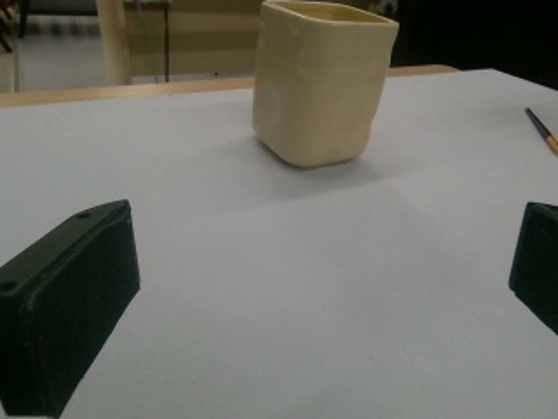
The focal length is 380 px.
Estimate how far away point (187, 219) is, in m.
0.239
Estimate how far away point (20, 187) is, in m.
0.245
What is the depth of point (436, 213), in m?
0.276
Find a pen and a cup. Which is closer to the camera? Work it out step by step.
Pen: at (546, 135), depth ≈ 42.2 cm
Cup: at (323, 49), depth ≈ 24.6 cm
Comparison: 24.6 < 42.2
Answer: cup
